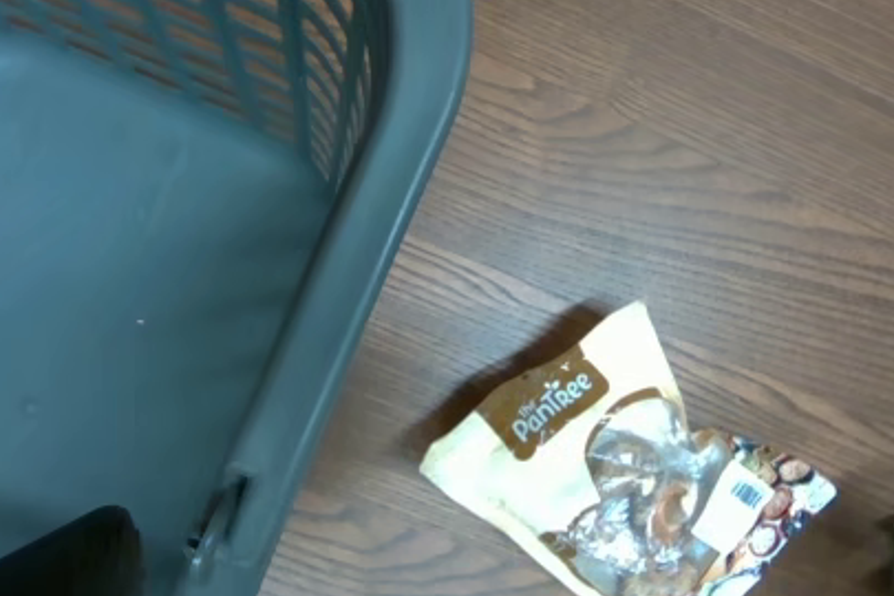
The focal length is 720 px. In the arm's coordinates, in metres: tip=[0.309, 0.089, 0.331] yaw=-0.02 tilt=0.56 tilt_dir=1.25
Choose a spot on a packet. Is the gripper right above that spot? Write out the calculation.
Packet: pixel (650, 506)
Spot straight below the gripper: (402, 394)
Offset right in the image ≈ 0.142 m
Offset up in the image ≈ -0.063 m
Image right, in the arm's axes = (cos(yaw), sin(yaw)) = (cos(-0.02), sin(-0.02)) = (1.000, -0.020)
Image up, in the arm's axes = (-sin(yaw), cos(yaw)) = (0.020, 1.000)
Move = offset right × image right + offset up × image up = 0.142 × (1.000, -0.020) + (-0.063) × (0.020, 1.000) = (0.141, -0.066) m
New position = tip + move = (0.309, 0.089) + (0.141, -0.066) = (0.450, 0.023) m
Distance to move = √(0.141² + (-0.066)²) = 0.156 m
Lined up (within 0.02 m)? 0.156 ≥ 0.02, so no
